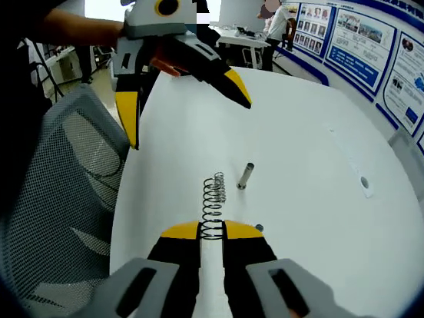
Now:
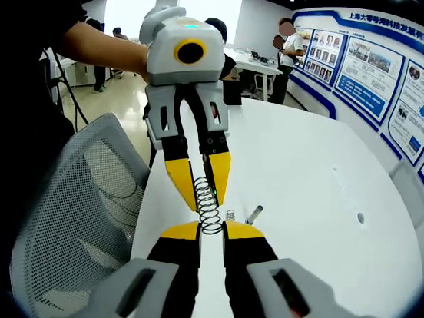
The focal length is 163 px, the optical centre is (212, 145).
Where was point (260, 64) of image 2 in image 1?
[247, 38]
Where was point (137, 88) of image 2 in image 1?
hidden
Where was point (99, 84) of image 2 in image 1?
[86, 76]
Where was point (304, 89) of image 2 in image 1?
[294, 61]
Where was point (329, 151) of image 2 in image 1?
[323, 114]
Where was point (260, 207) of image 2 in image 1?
[250, 165]
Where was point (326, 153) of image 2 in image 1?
[321, 115]
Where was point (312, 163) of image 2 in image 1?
[307, 125]
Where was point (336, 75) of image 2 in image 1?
[326, 46]
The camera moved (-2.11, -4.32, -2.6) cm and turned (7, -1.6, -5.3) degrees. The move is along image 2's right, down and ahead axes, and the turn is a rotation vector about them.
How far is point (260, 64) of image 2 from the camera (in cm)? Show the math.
Same point in image 1: (247, 38)
Lens distortion: too large to triangulate
Depth by eye ≈ 201.7 cm
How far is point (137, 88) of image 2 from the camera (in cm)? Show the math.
Same point in image 1: hidden, so can't triangulate
Depth by eye ≈ 273.1 cm
